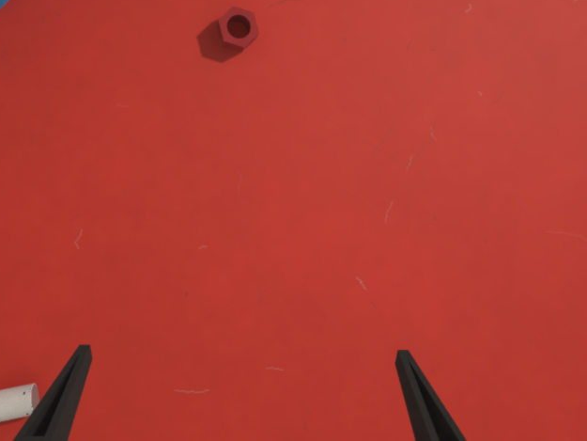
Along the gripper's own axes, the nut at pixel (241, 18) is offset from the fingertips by 0.1 inches left, 1.5 inches up and 7.7 inches forward.
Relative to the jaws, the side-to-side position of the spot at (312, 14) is 1.4 inches right.
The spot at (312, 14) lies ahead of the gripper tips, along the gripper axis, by 8.2 inches.
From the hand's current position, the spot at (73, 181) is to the left.
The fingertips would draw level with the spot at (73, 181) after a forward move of 5.7 inches.
